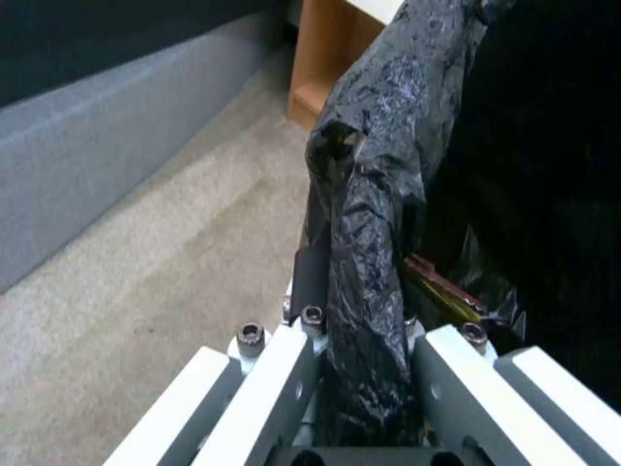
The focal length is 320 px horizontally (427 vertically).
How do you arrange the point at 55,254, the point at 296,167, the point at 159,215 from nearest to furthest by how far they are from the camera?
the point at 55,254 < the point at 159,215 < the point at 296,167

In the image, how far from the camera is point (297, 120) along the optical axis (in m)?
0.88

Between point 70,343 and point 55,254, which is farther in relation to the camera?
point 55,254

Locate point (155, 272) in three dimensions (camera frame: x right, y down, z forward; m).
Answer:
(-0.275, 0.049, 0.550)

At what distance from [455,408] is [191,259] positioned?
0.57 metres

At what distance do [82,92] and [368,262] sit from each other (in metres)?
0.55

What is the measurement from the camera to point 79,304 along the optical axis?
0.49 m

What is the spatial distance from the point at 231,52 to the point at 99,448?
0.67 metres

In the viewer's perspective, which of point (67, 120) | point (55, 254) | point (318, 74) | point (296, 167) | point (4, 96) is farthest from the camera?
point (318, 74)

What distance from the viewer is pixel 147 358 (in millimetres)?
473

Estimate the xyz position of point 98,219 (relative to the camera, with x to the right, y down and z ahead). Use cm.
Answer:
(-39.3, -2.2, 57.2)

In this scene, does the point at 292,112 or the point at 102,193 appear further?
the point at 292,112

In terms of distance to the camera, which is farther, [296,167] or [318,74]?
[318,74]

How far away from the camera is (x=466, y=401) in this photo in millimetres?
71

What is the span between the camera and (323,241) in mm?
122

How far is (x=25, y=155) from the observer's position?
1.382 ft

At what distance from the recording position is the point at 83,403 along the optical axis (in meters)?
0.42

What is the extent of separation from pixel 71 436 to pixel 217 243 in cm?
30.5

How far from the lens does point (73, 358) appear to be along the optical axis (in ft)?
1.47

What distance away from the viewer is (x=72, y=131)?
465 mm

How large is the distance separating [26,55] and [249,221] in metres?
0.38

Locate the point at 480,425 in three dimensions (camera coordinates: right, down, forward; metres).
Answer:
(0.036, 0.031, 0.067)

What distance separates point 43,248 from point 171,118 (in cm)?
28.6
